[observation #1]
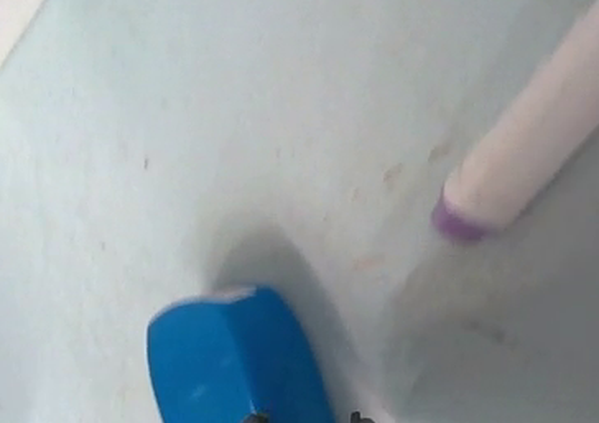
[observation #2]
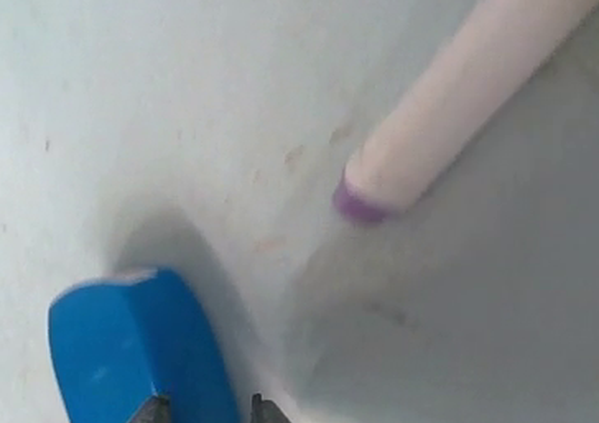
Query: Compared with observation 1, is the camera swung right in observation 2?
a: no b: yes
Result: b
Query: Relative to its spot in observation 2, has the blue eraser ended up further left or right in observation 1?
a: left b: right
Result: b
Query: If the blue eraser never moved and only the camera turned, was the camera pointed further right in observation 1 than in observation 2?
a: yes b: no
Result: b
